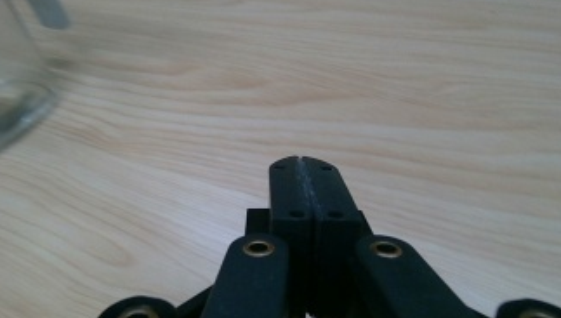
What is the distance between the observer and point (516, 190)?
165mm

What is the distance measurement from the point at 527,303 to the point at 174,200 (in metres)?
0.141

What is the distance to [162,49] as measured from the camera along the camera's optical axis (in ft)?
0.878

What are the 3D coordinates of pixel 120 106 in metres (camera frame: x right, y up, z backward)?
(-0.095, 0.031, -0.223)

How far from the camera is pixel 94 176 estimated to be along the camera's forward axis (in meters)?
0.185

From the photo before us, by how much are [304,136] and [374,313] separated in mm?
139

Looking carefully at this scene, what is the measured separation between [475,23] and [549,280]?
0.628ft

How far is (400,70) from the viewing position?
0.232 m

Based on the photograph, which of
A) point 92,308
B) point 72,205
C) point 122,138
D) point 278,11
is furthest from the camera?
point 278,11

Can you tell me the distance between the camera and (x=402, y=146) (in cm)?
18.7

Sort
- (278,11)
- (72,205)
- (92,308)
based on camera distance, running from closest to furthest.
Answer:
(92,308) < (72,205) < (278,11)

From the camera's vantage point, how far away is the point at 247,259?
6.9 cm

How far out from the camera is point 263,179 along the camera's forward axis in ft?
0.579

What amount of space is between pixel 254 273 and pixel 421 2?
289 millimetres

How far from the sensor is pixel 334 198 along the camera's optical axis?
8.7 centimetres

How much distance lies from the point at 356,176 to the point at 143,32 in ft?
0.683

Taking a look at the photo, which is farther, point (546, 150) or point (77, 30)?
point (77, 30)

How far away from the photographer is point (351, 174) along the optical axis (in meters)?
0.176

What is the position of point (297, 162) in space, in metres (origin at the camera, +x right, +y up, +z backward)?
(0.005, -0.001, -0.121)

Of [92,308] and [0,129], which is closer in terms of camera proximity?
[92,308]

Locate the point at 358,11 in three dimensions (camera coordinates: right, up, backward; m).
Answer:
(0.059, 0.111, -0.291)

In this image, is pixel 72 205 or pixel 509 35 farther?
pixel 509 35

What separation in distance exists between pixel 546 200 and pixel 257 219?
0.134 m
